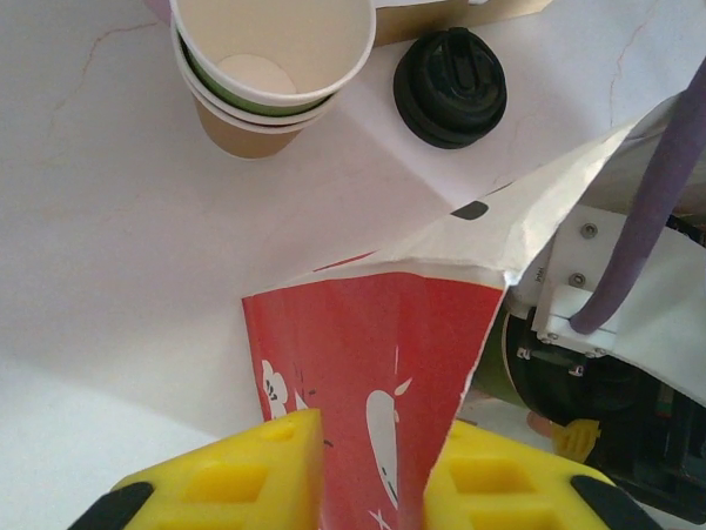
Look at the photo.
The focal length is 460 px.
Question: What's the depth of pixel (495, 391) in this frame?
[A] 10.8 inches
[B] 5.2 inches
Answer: [A] 10.8 inches

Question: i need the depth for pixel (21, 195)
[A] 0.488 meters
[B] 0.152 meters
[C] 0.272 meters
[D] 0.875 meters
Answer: [C] 0.272 meters

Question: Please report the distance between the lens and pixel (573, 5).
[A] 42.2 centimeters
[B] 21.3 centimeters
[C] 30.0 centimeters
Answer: [A] 42.2 centimeters

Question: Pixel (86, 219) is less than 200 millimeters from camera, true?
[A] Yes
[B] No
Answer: [B] No

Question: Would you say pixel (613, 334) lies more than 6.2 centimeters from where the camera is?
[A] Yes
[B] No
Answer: [A] Yes

